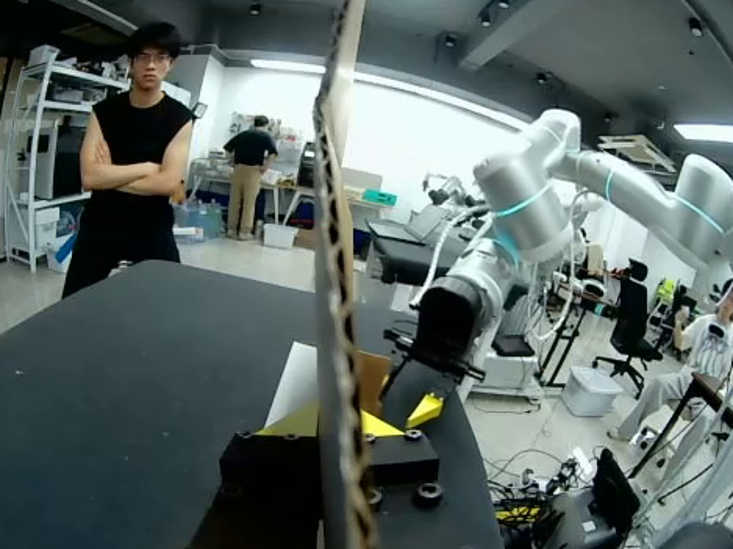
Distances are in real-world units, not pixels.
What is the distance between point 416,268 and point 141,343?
108.3cm

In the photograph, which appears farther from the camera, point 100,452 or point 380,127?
point 380,127

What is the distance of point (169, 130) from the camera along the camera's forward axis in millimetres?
1007

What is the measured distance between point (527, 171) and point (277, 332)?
0.461 m

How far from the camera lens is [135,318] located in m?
0.430

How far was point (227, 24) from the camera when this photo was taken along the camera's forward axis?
352.8 cm

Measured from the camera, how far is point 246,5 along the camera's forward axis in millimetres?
3318

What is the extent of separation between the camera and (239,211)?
13.142 feet

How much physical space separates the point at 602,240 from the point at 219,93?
677.4 centimetres

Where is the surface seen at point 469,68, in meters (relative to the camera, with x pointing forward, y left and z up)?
(3.808, -1.511, 2.864)

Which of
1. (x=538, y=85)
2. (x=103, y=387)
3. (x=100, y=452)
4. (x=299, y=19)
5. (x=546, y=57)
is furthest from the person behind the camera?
(x=538, y=85)

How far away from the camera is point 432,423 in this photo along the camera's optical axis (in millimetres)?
386

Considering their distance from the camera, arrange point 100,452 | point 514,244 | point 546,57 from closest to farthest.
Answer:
1. point 100,452
2. point 514,244
3. point 546,57

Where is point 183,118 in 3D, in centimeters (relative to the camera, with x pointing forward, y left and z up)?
(104.4, 69.6, 62.5)

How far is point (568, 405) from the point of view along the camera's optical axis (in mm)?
1818

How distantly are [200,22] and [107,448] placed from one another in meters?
5.499

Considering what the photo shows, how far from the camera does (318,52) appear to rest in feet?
12.425

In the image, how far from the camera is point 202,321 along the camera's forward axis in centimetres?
48.7

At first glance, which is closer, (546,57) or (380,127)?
(546,57)

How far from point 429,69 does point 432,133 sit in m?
1.001

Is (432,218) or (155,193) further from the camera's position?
(432,218)

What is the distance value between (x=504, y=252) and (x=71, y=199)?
329.6 cm

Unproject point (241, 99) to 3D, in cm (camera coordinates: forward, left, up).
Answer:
(426.8, 183.0, 270.0)
